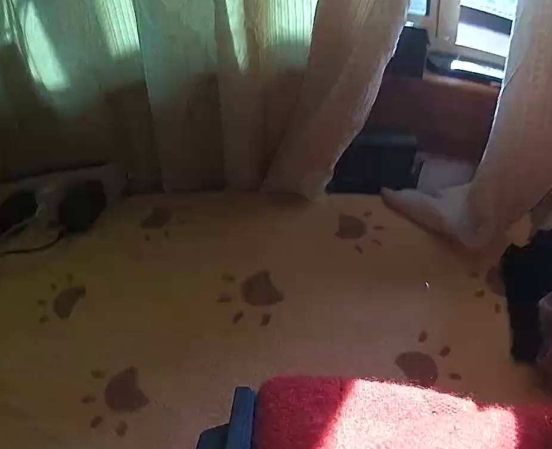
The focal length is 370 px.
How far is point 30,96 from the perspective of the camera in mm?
388

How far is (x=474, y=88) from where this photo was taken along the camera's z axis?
39.0 centimetres

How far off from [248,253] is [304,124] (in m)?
0.151

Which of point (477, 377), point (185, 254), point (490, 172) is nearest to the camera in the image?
point (477, 377)

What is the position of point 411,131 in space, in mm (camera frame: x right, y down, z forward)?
(169, -123, 435)

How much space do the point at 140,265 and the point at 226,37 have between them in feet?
0.849

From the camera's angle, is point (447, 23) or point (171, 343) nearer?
point (171, 343)

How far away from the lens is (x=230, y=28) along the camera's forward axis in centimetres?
32.1

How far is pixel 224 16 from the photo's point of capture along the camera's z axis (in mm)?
314

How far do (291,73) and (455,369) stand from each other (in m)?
0.332

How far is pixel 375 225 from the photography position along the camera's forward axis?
0.431 m

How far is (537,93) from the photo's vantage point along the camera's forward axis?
0.837 feet

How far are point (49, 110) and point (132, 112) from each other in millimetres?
118

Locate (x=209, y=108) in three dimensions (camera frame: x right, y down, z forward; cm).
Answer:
(-7.3, -13.3, 39.9)

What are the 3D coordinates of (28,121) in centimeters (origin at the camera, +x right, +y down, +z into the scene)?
(-33.7, -16.3, 41.8)

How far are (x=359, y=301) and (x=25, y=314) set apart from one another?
0.364 meters

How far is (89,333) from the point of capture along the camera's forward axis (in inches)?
12.54

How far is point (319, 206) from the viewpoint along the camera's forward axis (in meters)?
0.458

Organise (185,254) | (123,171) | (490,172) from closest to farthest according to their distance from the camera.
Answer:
(490,172) < (185,254) < (123,171)

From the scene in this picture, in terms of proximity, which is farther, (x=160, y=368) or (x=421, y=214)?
(x=421, y=214)

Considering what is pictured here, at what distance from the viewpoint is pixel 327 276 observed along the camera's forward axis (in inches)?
14.53
